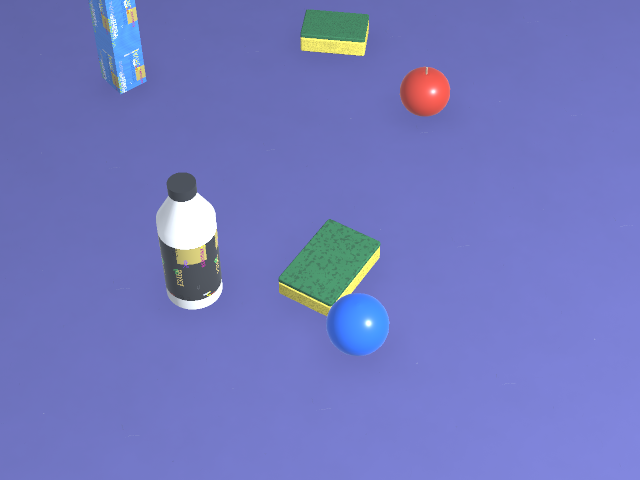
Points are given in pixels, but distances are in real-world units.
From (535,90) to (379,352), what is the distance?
0.479 metres

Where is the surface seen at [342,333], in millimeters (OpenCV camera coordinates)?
(23, 96, 1225)

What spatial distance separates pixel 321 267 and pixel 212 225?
14.5 centimetres

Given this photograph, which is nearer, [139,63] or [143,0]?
[139,63]

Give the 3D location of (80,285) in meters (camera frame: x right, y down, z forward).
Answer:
(-0.269, 0.051, 1.333)

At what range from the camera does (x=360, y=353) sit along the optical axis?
4.058 feet

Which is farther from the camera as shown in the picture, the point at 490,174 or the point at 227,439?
the point at 490,174

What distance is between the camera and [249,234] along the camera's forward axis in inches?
54.52

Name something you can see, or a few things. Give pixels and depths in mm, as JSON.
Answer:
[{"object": "ball", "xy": [357, 324], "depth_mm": 1219}, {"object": "bottle", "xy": [189, 245], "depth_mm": 1232}]

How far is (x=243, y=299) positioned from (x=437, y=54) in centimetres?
49.2

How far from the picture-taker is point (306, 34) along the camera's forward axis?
1588mm

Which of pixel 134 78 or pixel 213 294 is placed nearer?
pixel 213 294

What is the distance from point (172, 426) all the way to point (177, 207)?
0.223 metres

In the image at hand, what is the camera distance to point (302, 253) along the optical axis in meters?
1.329

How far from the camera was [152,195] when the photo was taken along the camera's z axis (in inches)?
56.22

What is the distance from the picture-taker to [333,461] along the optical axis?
3.869 ft

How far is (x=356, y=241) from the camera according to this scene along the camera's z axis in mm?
1341

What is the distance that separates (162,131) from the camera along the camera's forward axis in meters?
1.504
